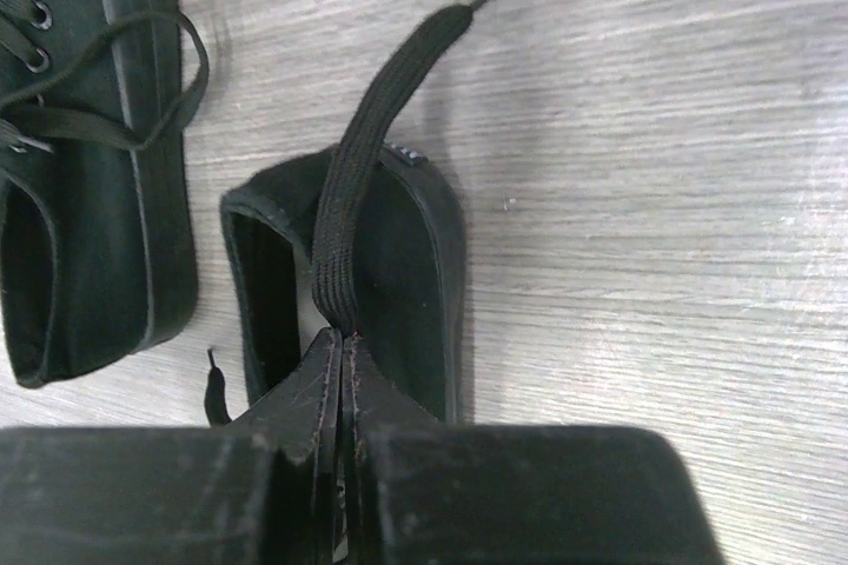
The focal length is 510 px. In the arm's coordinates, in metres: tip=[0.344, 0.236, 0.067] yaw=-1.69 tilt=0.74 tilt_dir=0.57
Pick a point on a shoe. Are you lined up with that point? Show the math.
Shoe: pixel (80, 120)
Going straight down, the gripper lands at: (374, 318)
Gap right in the picture ~ -0.117 m
Gap up in the picture ~ 0.061 m
Picture right, in the arm's axes = (cos(yaw), sin(yaw)) = (cos(-1.69), sin(-1.69)) = (-0.119, -0.993)
Picture up, in the arm's axes = (-sin(yaw), cos(yaw)) = (0.993, -0.119)
Move = gap right * picture right + gap up * picture up = -0.117 * (-0.119, -0.993) + 0.061 * (0.993, -0.119) = (0.074, 0.109) m
Target = tip + move = (0.344, 0.236) + (0.074, 0.109) = (0.418, 0.345) m
Length of the move = sqrt(0.074**2 + 0.109**2) = 0.132 m
Lined up (within 0.02 m)? 0.132 >= 0.02, so no
